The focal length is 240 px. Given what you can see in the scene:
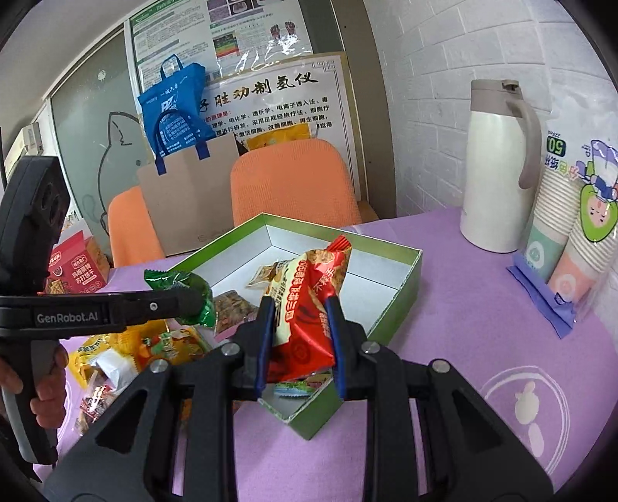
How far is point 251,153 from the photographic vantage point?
0.666 metres

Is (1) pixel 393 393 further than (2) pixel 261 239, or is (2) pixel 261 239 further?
(2) pixel 261 239

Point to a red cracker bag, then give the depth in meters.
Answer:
(309, 309), 0.099 meters

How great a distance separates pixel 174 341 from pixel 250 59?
996 millimetres

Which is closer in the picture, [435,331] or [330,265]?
[330,265]

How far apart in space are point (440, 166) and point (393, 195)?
489mm

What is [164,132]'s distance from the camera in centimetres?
77.0

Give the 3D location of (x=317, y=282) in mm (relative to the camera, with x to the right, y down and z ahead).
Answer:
(10, 20, 121)

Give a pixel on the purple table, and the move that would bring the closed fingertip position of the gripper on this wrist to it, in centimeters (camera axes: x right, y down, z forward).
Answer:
(483,309), offset (21.8, 4.2, 8.1)

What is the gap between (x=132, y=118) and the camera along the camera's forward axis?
34.15 inches

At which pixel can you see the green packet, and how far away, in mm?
[208, 302], 158 mm

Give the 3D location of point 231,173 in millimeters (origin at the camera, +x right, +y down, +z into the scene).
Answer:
(-204, -214, 687)

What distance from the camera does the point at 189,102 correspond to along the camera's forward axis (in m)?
0.696

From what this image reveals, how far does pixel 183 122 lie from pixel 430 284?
36.60 inches

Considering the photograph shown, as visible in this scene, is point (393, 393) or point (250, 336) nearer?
point (393, 393)

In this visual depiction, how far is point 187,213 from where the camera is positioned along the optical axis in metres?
0.804

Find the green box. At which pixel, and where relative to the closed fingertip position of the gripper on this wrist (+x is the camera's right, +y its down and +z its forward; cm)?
[410, 282], offset (10.7, 0.2, 8.1)

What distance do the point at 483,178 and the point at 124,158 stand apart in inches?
57.18

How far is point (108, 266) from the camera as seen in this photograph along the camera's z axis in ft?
1.706

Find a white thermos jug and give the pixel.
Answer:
(498,170)

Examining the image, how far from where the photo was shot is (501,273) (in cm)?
24.3

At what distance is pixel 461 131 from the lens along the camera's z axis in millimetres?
409
